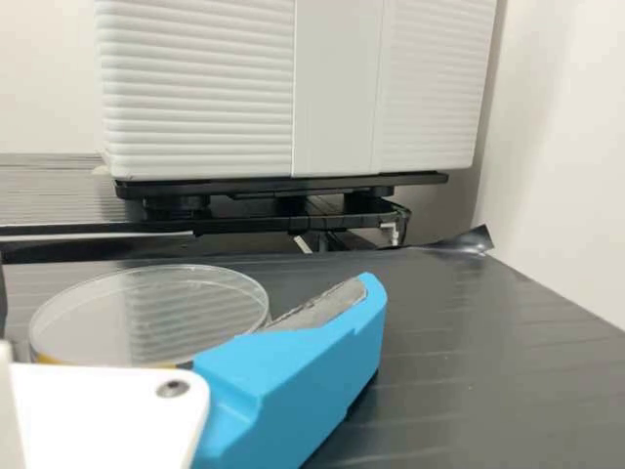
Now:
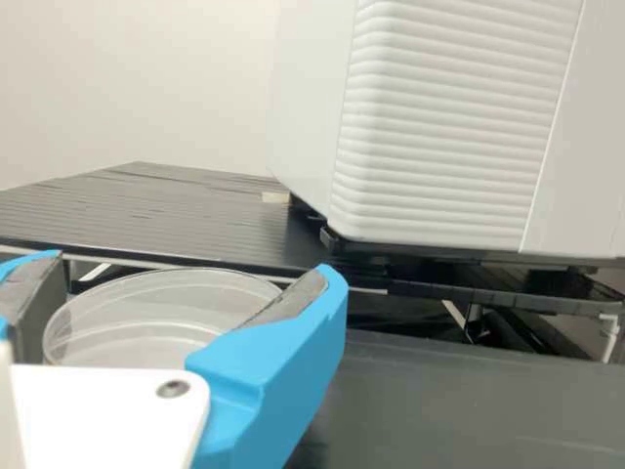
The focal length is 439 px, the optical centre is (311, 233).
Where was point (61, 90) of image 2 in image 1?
out of view
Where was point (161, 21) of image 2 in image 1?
out of view
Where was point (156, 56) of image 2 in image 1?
out of view
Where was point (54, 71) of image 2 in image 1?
out of view
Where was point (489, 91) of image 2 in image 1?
out of view
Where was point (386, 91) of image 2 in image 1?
out of view
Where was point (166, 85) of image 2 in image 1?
out of view
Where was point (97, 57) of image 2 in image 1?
out of view
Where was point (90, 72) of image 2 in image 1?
out of view
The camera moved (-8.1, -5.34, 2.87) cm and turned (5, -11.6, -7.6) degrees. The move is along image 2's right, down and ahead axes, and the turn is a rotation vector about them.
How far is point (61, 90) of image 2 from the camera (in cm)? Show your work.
Match in image 1: out of view, so can't triangulate
Estimated depth ≈ 81.4 cm
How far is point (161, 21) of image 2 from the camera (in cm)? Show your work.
Match in image 1: out of view, so can't triangulate
Estimated depth ≈ 78.5 cm
